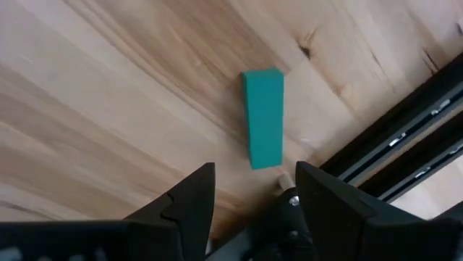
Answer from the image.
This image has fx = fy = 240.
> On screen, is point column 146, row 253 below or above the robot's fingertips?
Point column 146, row 253 appears below the robot's fingertips in the image.
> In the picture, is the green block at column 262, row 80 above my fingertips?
Yes.
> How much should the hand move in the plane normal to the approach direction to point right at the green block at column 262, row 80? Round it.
You'd move 1 cm right and 3 cm up.
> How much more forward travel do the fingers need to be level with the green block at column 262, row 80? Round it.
5 cm or so.
